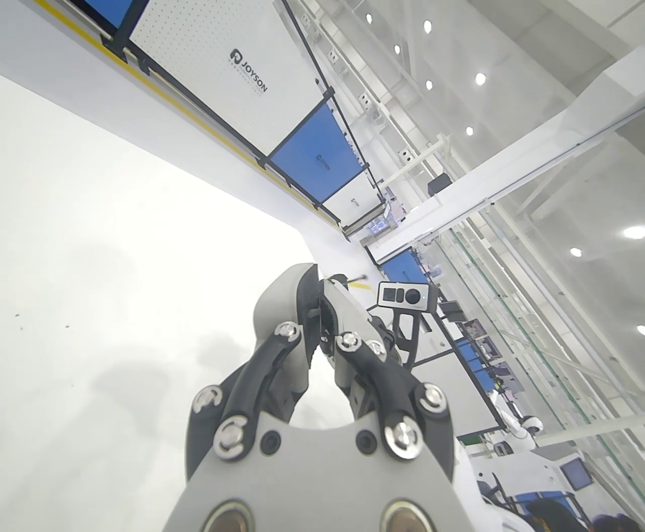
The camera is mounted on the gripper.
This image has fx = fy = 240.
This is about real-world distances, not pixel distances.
(1) Next, the distance between point (499,272) and point (360,165).
Solution: 351 cm
(2) Point (495,75) vs point (182,39), which is nearer the lens?
Solution: point (182,39)
(3) I want to know how far point (360,165) is from the camera.
Solution: 256 cm
(4) Can you tell how far point (494,328) is from the camera?
Solution: 422 cm
